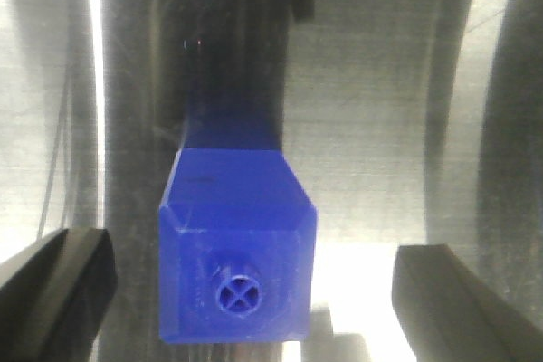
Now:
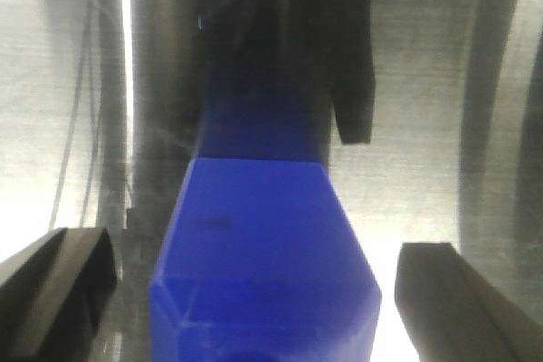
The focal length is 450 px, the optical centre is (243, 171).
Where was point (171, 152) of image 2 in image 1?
[162, 145]
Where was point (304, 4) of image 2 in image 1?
[263, 31]
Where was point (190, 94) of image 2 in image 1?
[177, 99]
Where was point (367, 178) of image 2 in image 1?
[316, 164]
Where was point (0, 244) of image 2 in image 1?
[17, 226]
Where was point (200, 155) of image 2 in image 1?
[186, 146]
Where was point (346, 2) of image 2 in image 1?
[293, 29]
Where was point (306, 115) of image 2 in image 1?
[267, 114]
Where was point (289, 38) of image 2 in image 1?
[252, 56]
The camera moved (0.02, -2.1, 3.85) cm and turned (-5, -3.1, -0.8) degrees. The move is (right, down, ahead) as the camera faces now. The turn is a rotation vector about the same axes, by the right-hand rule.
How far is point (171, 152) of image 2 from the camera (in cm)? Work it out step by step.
Same point in image 1: (162, 145)
Lens distortion: small
With the camera's turn undone = (162, 145) rotated by (5, 3.1, 0.8) degrees = (187, 105)
Disparity in y = 105 - 152 = -47 px
Pixels from centre = 105 - 171 = -66 px
Depth = (focal length * move down - pixels from centre * move ahead) / disparity = (450 * (-2.1) - (-66) * 3.85) / (-47) = (-945 - (-254.1)) / (-47) = -690.9 / (-47) = 14.7 cm
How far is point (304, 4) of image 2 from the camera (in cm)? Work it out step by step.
Same point in image 1: (263, 31)
Lens distortion: small
With the camera's turn undone = (263, 31) rotated by (5, 3.1, 0.8) degrees = (291, -14)
Disparity in y = -14 - 4 = -18 px
Pixels from centre = -14 - 171 = -185 px
Depth = (focal length * move down - pixels from centre * move ahead) / disparity = (450 * (-2.1) - (-185) * 3.85) / (-18) = (-945 - (-712.25)) / (-18) = -232.75 / (-18) = 12.9 cm
